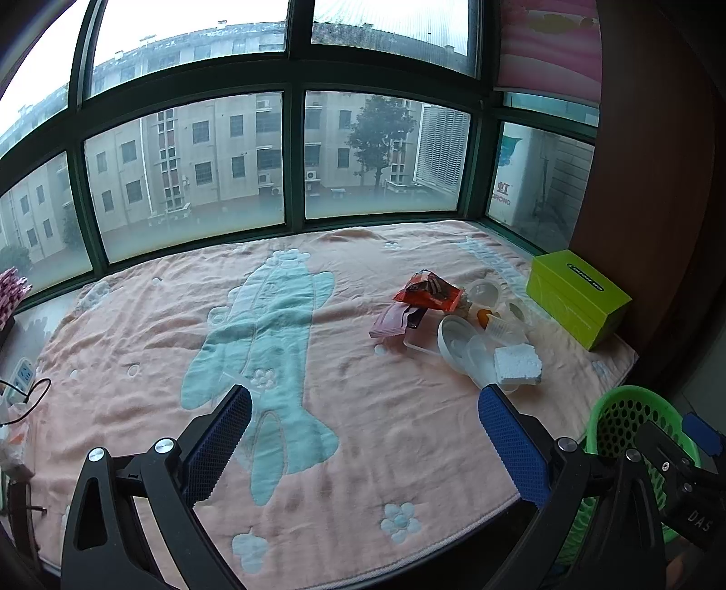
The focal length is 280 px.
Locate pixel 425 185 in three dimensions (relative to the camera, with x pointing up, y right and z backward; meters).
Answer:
(0.410, 0.212, -0.854)

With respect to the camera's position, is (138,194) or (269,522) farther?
(138,194)

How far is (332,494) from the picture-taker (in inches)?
8.94

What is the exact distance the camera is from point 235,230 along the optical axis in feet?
2.298

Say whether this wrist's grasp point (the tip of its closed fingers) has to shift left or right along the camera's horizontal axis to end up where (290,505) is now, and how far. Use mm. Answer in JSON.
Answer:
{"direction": "left", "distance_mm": 68}

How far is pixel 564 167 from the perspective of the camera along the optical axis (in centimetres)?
93.8

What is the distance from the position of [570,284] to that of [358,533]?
51.5cm

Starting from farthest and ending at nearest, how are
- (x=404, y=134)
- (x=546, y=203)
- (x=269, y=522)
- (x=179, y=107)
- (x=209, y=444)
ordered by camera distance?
(x=546, y=203), (x=404, y=134), (x=179, y=107), (x=269, y=522), (x=209, y=444)

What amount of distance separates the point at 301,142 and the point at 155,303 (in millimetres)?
514

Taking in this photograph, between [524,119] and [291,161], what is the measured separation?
2.348 ft

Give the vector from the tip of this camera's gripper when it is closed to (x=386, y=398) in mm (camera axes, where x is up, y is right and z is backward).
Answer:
(-75, 30, -197)

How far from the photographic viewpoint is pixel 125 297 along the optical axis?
17.91 inches

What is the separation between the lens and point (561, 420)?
0.284 metres

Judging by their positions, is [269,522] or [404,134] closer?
[269,522]

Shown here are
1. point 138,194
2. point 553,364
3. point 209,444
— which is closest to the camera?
point 209,444

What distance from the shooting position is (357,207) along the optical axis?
2.654ft

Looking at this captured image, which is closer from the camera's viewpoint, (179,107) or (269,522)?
(269,522)

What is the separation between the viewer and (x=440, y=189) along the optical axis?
2.893ft

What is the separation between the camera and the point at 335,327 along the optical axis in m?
0.430

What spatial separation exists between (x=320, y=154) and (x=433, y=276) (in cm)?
49.7

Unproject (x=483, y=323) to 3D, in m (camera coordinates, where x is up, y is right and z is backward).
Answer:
(-0.025, 0.203, -0.436)

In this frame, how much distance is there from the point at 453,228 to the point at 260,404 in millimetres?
759

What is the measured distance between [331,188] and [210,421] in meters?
0.763

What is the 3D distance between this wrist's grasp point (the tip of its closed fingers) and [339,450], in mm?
181

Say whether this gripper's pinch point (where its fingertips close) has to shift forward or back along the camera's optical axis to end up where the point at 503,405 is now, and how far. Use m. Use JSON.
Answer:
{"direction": "back", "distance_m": 0.037}

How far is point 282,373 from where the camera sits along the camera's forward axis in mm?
351

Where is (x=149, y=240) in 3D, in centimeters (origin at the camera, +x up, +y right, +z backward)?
(19.0, -59.7, -59.8)
